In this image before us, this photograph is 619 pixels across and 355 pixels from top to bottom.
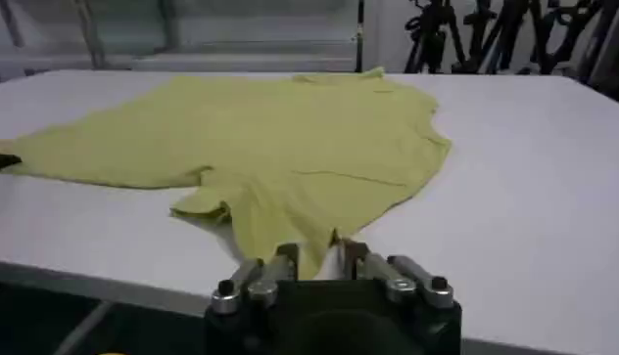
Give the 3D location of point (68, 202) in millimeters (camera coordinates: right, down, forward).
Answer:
(-219, 23, 294)

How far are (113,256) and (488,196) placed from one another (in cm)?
29.7

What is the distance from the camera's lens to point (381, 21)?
1406 mm

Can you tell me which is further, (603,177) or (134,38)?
(134,38)

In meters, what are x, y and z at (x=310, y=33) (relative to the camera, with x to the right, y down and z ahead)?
(0.007, -0.613, 1.394)

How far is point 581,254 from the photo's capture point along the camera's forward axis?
20.9cm

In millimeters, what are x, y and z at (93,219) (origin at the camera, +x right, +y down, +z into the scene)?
(-181, 35, 271)

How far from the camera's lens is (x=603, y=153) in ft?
1.01

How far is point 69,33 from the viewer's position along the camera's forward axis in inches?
65.25

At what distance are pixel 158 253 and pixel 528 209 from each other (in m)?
0.28

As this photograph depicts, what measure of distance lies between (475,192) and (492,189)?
0.01 m

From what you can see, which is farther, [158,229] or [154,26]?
[154,26]

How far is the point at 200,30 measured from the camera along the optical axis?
150.6cm

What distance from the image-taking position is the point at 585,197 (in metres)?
0.25

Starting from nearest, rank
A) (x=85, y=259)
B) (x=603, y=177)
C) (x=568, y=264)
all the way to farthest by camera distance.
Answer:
(x=568, y=264) → (x=85, y=259) → (x=603, y=177)

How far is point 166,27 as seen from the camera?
146.9cm

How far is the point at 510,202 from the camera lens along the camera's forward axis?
0.848 feet

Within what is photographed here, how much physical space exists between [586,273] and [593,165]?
14.7cm

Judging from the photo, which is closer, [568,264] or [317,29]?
[568,264]

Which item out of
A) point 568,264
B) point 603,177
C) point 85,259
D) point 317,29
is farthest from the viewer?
point 317,29

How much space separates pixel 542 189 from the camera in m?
0.27

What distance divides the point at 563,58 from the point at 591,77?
0.556 feet

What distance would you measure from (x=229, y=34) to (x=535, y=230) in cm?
150.8
